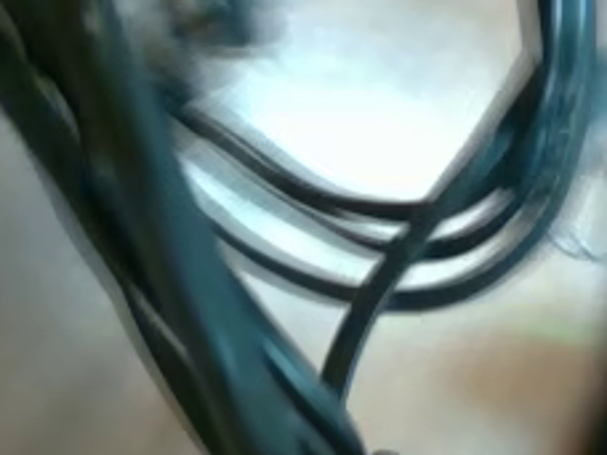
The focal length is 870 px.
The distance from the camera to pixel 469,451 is 0.34 m.
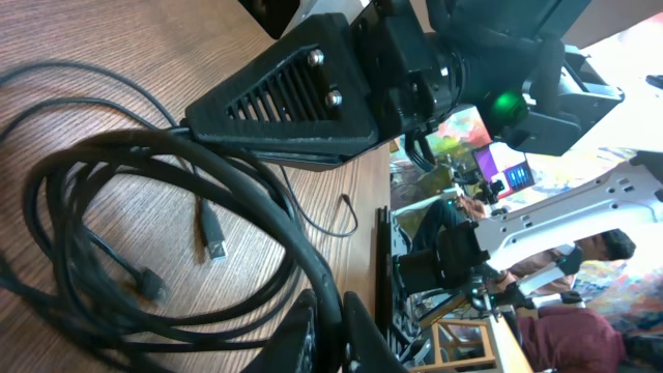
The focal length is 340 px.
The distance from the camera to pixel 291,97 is 0.15 m.
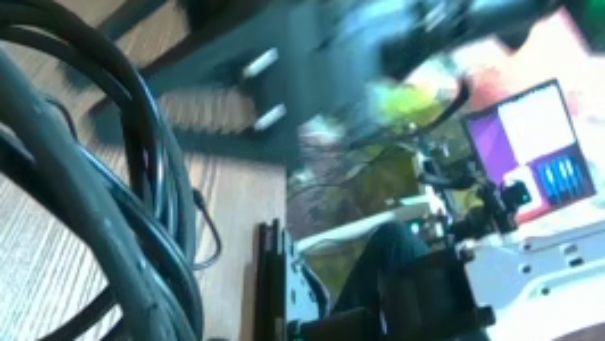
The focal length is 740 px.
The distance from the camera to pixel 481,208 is 2.26 m.
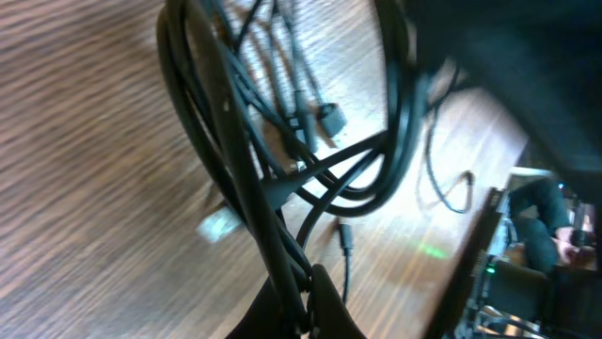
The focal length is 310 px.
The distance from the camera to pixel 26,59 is 0.09 m.
